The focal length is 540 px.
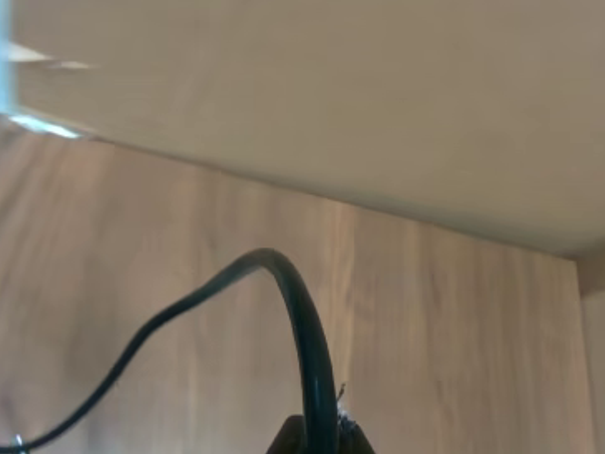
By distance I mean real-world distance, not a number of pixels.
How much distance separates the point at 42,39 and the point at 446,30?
1.027 feet

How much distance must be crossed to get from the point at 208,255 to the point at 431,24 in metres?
0.310

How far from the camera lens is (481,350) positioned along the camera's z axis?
66.6cm

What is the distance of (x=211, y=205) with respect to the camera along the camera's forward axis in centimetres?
58.9

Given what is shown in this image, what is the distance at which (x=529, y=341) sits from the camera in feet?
2.309

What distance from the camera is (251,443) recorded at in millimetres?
517

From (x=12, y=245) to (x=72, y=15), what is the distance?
21.2 centimetres

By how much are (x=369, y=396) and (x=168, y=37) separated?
0.407 metres

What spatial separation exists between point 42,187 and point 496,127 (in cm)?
43.7

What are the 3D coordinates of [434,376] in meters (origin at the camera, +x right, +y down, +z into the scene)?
(0.157, 0.177, 0.625)

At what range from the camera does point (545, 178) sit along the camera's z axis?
1.969ft

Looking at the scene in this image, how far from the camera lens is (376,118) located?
51.6 centimetres

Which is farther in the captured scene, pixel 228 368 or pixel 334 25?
pixel 228 368

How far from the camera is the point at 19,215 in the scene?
1.671 feet

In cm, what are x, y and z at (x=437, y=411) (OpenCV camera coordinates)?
(15.8, 21.5, 61.1)

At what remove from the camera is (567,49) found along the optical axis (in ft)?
1.376

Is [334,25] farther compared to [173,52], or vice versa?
[173,52]

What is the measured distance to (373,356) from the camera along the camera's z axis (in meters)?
0.602

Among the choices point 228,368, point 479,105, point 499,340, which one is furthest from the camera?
point 499,340

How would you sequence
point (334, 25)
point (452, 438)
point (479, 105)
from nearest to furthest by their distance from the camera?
point (334, 25) → point (479, 105) → point (452, 438)

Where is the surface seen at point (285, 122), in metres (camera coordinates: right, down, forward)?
(-0.016, -0.100, 0.526)

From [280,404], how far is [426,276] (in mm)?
250

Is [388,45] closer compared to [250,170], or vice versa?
[388,45]
